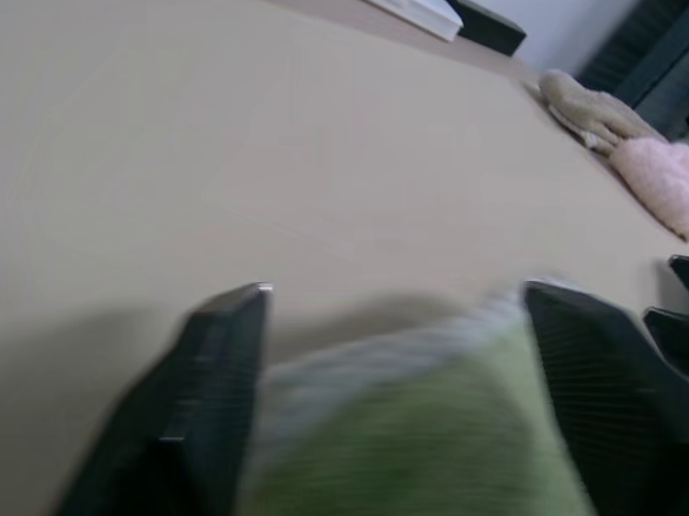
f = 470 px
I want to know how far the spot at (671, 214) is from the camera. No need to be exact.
~0.46 m
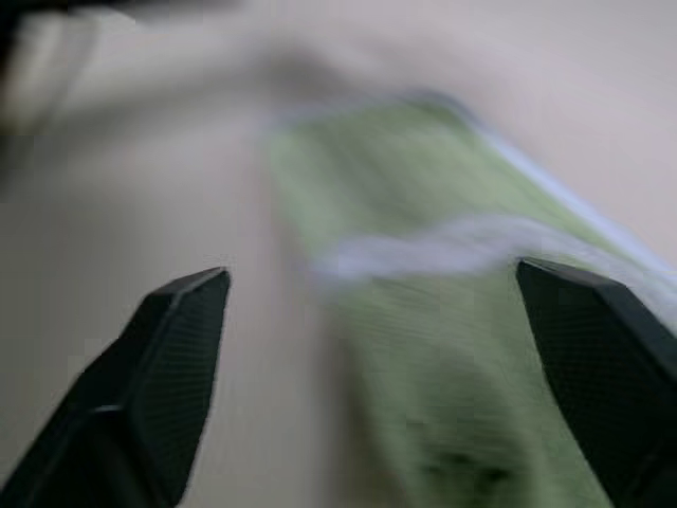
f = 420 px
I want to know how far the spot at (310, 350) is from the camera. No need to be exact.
~0.13 m
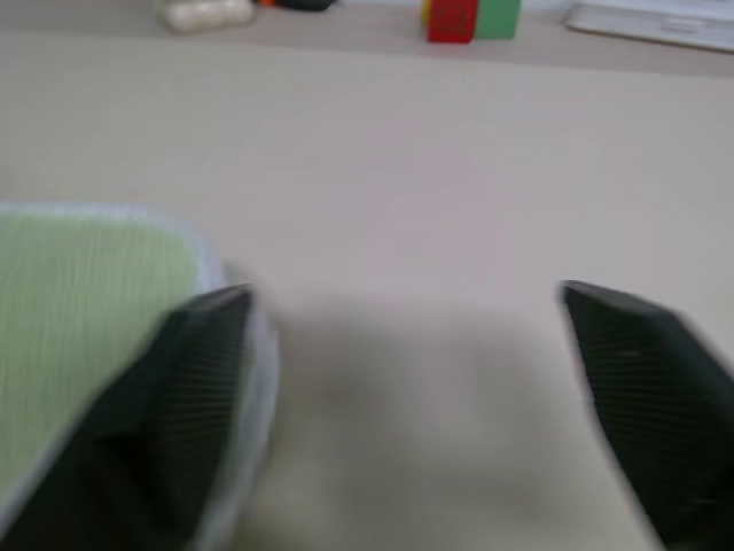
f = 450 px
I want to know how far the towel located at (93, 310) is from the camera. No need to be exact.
~0.11 m
